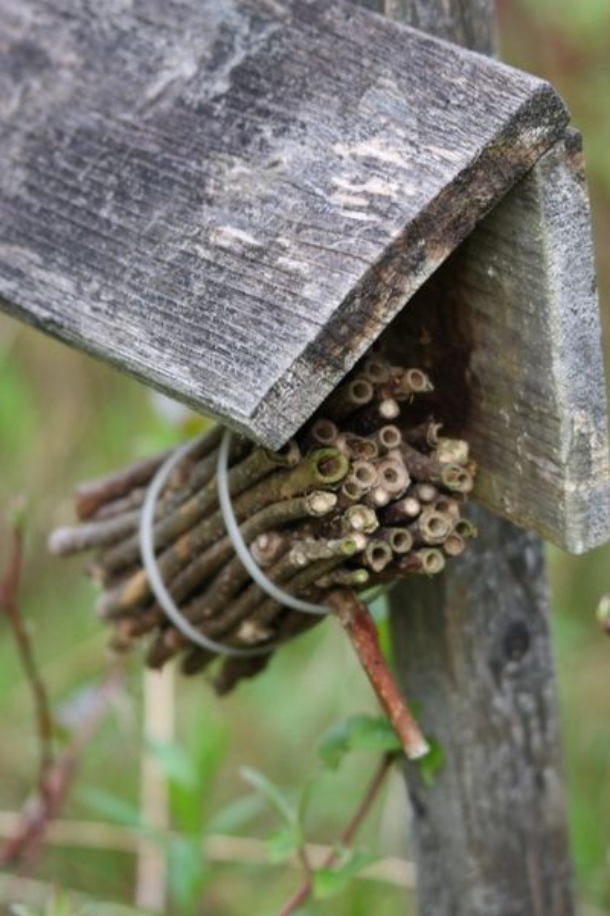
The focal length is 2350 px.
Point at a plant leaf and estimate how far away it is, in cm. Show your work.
Position in the image: (356, 738)
Endpoints: (317, 748), (392, 728)
Apparent size = sqrt((392 - 317)**2 + (748 - 728)**2) = 78 px
Physical size ~ 3.3 cm
Depth = focal length * physical size / apparent size = 2350 * 3.3 / 78 = 99.4 cm
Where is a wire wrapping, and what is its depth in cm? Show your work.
Position in the image: (238, 548)
Endpoints: (165, 463), (253, 655)
Apparent size = sqrt((253 - 165)**2 + (655 - 463)**2) = 211 px
Physical size ~ 9.0 cm
Depth = focal length * physical size / apparent size = 2350 * 9.0 / 211 = 100.2 cm
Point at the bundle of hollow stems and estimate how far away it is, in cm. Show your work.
Position in the image: (288, 527)
Endpoints: (99, 600), (471, 463)
Apparent size = sqrt((471 - 99)**2 + (600 - 463)**2) = 396 px
Physical size ~ 15.3 cm
Depth = focal length * physical size / apparent size = 2350 * 15.3 / 396 = 90.8 cm
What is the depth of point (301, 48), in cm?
91.0
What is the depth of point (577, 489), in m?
0.890
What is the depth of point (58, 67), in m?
0.985
